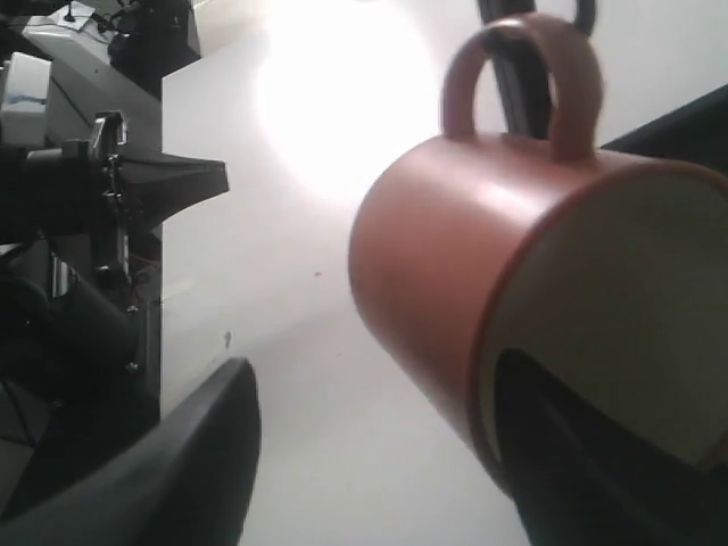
Query: What's the as-the-crow-flies distance from the point at (339, 151) to the point at (263, 429)? Use centimeters. Reply in plain English.
Result: About 36.0 cm apart.
Query: Given the point at (325, 139) and the point at (298, 51), return the one closer to the camera. Reply in plain English.
Result: The point at (325, 139) is the nearer one.
Query: Along the viewing direction, how far away is the point at (675, 89)? Use centimeters. Reply in plain English.
Result: I'd estimate 55.9 cm.
Query: So how far away from us is the point at (263, 429) in this picture? Use centimeters. Reply in plain English.
Result: Around 43.5 cm.
Query: Given 30 cm, is the point at (380, 527) nearer the camera than that?
Result: Nope.
Query: Range to the point at (339, 151)? Use centimeters. Reply in plain English.
Result: 68.0 cm from the camera.
Query: What's the range from the camera to the point at (57, 185)? Use centimeters. Reply in plain English.
Result: 39.3 cm or so.
